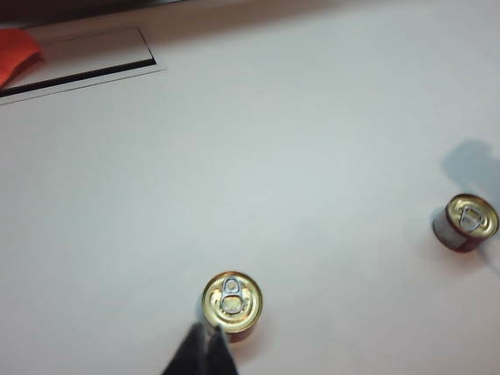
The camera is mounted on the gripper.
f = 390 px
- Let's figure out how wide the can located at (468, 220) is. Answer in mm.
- Roughly 66 mm
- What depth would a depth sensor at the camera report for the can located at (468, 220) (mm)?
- Roughly 425 mm
